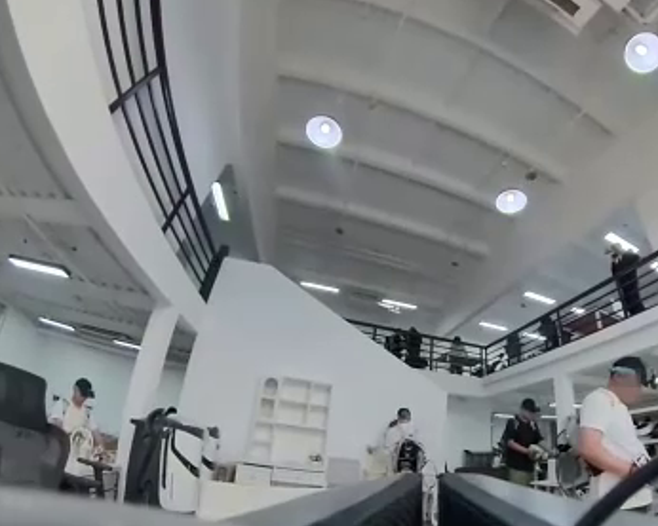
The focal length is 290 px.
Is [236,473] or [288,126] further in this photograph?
[288,126]

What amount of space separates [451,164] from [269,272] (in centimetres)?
399.9

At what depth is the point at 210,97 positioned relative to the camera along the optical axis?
3768 millimetres

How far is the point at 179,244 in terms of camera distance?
12.653 feet

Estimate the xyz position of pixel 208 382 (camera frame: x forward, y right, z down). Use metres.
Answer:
(3.866, -1.762, 1.575)

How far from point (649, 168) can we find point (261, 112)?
6372mm

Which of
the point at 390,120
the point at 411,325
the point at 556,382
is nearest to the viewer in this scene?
the point at 556,382

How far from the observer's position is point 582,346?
3155mm

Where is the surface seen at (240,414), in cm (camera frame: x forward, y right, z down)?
(365.2, -130.3, 197.7)

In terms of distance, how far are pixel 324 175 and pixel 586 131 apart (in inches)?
207.23

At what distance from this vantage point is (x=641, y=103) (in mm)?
2768

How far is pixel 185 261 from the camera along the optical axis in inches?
175.40

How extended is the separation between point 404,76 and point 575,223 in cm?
406.8

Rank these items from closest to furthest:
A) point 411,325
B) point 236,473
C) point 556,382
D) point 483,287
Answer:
point 236,473 → point 556,382 → point 483,287 → point 411,325

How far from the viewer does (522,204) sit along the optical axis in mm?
3979

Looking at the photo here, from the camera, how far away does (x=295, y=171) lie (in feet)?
21.519

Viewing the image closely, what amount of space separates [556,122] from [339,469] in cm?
663.4

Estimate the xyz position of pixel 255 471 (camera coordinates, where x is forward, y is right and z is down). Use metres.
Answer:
(2.689, -0.940, 2.178)

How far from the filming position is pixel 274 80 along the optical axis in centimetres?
485.9

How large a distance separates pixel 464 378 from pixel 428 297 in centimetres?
358.2

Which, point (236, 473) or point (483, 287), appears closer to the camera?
point (236, 473)

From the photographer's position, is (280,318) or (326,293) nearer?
(280,318)

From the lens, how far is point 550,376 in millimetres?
3699
